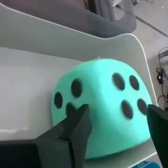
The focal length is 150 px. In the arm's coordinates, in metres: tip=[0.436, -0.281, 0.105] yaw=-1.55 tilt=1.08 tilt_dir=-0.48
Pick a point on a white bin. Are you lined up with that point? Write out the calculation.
White bin: at (11, 84)
Where the gripper would land if it went straight down: (119, 110)
Offset right in the image ≈ -0.061 m
Offset up in the image ≈ 0.034 m
Image right, in the arm's axes = (cos(yaw), sin(yaw)) = (cos(-1.55), sin(-1.55)) = (0.021, -1.000)
Image up, in the arm's axes = (-sin(yaw), cos(yaw)) = (1.000, 0.021)
Move = offset right × image right + offset up × image up = -0.061 × (0.021, -1.000) + 0.034 × (1.000, 0.021) = (0.033, 0.062) m
Goal = tip + move = (0.436, -0.281) + (0.033, 0.062) = (0.469, -0.219) m
Length of the move = √(0.033² + 0.062²) = 0.070 m
Lined up (within 0.02 m)? 0.070 ≥ 0.02, so no
